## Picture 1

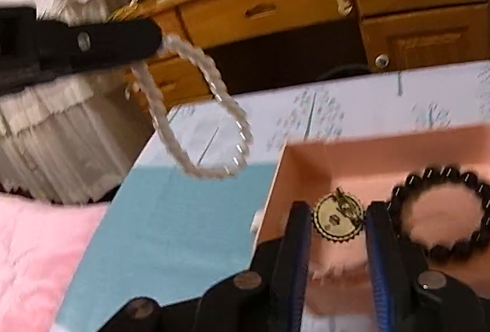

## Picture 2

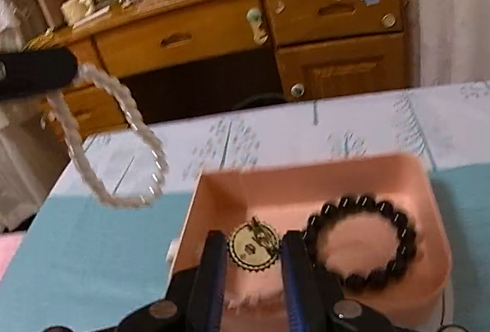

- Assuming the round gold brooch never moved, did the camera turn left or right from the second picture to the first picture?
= left
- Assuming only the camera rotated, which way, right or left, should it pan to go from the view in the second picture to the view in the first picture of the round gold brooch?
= left
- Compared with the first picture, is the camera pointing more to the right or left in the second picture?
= right
